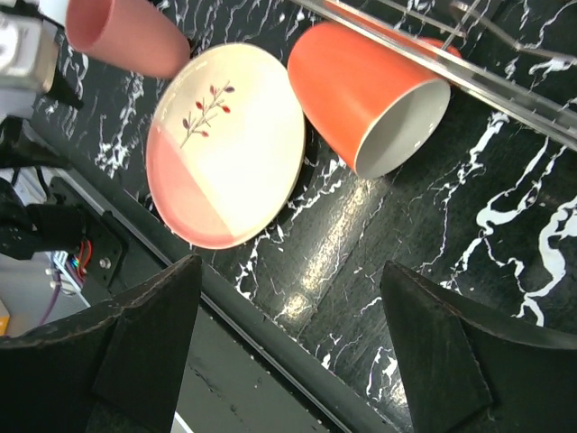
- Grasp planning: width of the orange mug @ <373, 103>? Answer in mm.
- I'd estimate 71 mm.
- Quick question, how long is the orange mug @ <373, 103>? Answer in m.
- Roughly 0.120 m at its longest.
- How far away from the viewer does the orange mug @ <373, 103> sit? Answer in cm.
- That's 21.6 cm.
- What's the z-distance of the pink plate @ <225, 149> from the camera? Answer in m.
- I'd say 0.366 m.
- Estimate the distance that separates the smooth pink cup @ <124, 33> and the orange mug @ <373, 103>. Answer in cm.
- They're about 25.5 cm apart.
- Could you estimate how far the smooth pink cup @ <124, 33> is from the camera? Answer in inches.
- Close to 12.8 in.
